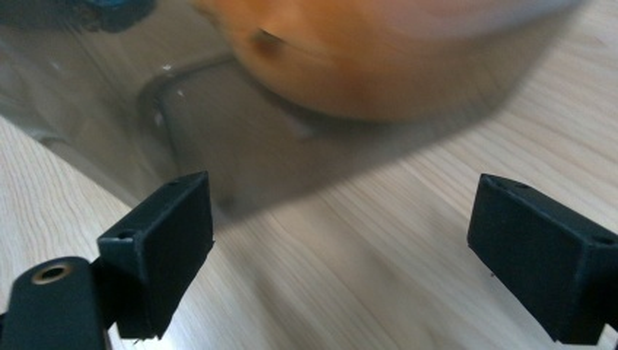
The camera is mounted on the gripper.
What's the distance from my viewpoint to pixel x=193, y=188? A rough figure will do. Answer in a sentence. Its depth is about 0.08 meters.
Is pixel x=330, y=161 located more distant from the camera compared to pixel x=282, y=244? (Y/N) Y
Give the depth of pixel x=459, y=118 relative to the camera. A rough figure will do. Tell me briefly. Estimated at 0.17 meters.
